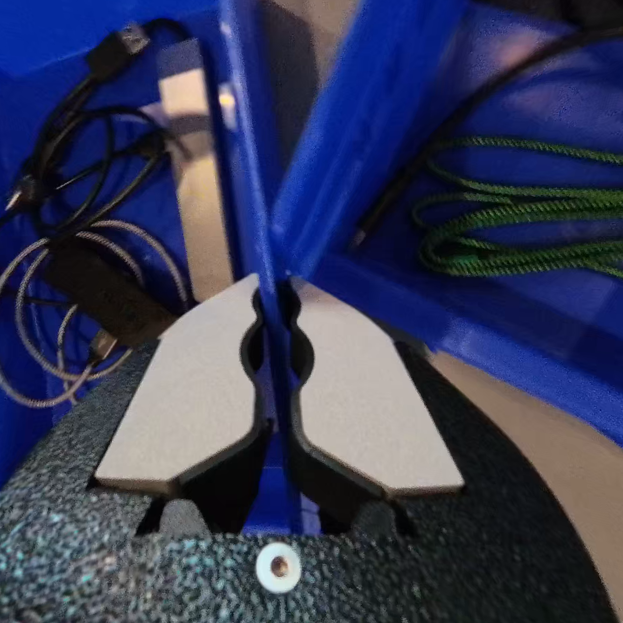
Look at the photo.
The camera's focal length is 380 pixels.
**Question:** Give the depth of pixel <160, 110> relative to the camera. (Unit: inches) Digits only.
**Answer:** 8.1

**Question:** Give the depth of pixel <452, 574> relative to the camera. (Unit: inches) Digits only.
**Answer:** 2.0

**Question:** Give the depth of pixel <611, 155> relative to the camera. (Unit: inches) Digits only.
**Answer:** 6.9

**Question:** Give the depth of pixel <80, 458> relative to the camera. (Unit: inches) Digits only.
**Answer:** 2.5

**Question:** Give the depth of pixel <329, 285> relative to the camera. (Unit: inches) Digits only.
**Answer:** 6.3

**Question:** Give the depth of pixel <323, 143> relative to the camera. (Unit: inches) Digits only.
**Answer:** 4.3

